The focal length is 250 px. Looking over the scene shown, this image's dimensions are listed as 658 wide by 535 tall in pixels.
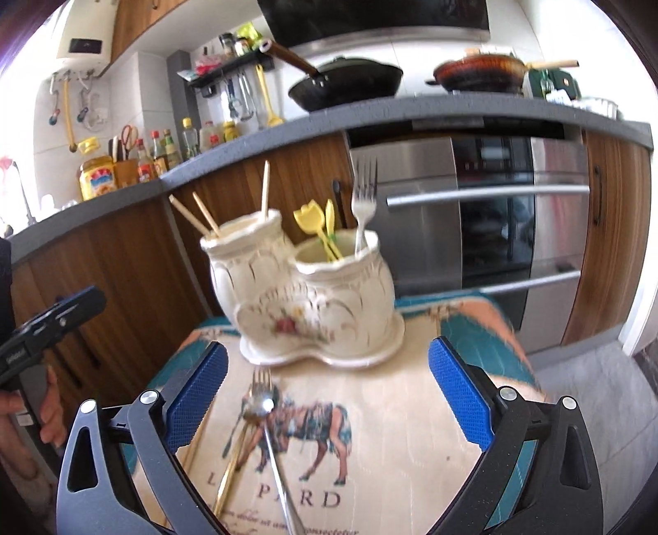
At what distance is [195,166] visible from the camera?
465mm

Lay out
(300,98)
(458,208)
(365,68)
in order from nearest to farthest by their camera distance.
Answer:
(458,208) → (365,68) → (300,98)

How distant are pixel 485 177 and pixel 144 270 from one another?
2.478ft

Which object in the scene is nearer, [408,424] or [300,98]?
[408,424]

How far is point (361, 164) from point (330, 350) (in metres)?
0.355

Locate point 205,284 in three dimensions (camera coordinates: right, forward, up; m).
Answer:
(-0.342, 0.638, -0.034)

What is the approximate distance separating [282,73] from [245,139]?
27.64 inches

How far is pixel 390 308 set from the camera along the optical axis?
0.215 m

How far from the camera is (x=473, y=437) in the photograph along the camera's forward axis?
2.38 inches

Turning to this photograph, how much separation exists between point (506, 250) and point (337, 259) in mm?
448

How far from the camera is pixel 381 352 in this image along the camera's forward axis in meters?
0.219

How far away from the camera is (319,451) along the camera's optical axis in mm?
160

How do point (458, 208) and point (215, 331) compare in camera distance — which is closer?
point (215, 331)

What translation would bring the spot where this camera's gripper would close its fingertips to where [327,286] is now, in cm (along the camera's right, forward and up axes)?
(-0.2, 6.3, 2.6)

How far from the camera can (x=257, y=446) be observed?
0.170 m

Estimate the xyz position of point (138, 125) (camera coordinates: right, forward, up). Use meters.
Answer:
(-0.796, 0.698, 0.611)

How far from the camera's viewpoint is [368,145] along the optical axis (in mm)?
436

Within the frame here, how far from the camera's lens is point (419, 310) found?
0.939ft

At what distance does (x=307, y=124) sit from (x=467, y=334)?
1.355 ft

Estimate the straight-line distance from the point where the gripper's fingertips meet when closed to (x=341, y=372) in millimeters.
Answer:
122

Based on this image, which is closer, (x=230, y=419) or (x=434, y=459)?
(x=434, y=459)

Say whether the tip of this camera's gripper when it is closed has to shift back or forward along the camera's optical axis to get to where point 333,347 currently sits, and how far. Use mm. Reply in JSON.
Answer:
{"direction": "forward", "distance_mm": 88}

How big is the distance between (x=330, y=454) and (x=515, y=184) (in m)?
0.549

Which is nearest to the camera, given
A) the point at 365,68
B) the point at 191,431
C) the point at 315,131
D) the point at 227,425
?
the point at 191,431

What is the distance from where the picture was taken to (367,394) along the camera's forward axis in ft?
0.663

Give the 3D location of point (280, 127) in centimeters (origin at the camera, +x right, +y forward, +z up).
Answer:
(-9.1, 40.8, 26.7)

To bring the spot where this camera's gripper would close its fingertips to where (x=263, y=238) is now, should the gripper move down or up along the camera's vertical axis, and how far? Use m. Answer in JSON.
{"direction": "up", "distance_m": 0.065}
